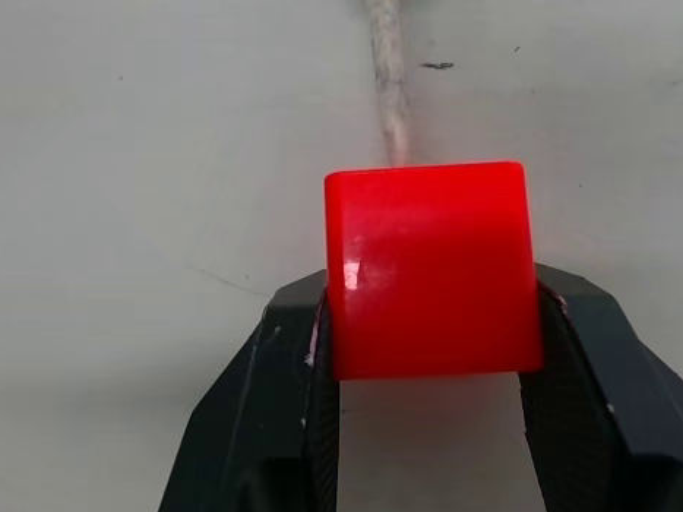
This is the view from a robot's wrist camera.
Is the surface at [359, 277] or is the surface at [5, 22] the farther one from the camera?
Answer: the surface at [5, 22]
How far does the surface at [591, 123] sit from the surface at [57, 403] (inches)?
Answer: 4.4 inches
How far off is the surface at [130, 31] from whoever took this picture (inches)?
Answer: 4.7 inches
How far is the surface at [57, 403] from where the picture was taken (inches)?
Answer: 4.1 inches
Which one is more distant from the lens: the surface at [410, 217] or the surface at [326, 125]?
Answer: the surface at [326, 125]
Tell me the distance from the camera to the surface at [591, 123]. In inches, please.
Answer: 4.2 inches
